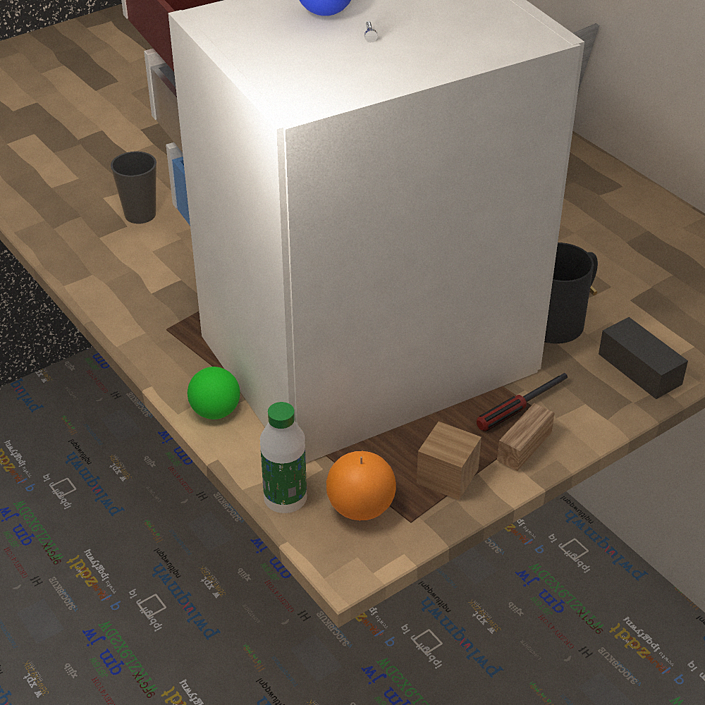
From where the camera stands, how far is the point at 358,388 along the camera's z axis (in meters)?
1.53

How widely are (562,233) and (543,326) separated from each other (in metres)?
0.33

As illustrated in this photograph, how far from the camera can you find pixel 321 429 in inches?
60.87

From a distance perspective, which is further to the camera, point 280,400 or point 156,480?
point 156,480

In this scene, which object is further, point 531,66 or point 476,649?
point 476,649

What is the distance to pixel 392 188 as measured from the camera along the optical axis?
136.4cm

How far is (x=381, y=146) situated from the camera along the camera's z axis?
1.32m

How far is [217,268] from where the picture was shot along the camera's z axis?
1.58 metres

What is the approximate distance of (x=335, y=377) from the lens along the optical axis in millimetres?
1502

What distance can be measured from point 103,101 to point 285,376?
945mm

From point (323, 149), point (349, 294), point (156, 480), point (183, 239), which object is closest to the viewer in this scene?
point (323, 149)

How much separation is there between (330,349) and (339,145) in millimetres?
271

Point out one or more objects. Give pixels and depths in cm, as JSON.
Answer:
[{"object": "cube", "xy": [448, 460], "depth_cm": 149.5}, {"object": "screwdriver", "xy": [513, 405], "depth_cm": 161.8}]

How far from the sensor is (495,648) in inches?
91.40

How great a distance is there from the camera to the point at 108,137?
2126 mm

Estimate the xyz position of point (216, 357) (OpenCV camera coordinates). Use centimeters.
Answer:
(-18.3, 0.7, 171.4)

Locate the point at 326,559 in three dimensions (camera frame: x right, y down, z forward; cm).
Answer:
(-2.9, 23.7, 146.0)

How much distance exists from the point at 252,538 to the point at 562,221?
95.3cm
